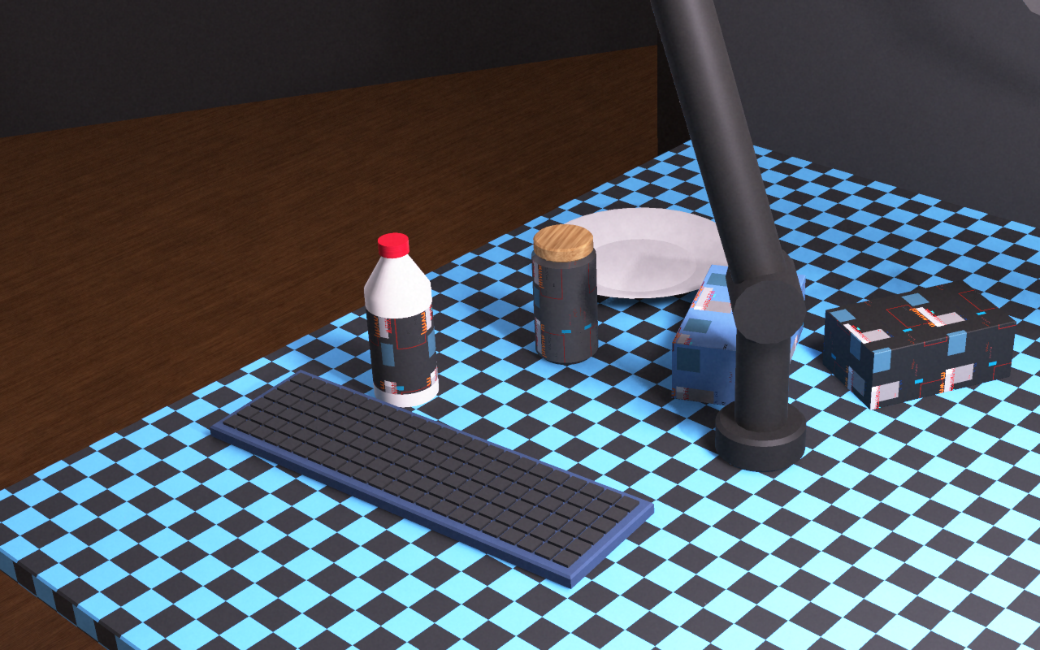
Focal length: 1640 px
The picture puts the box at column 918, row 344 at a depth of 159 centimetres.
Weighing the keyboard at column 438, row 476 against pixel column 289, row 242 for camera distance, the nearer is the keyboard at column 438, row 476.
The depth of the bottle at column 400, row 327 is 160 centimetres.
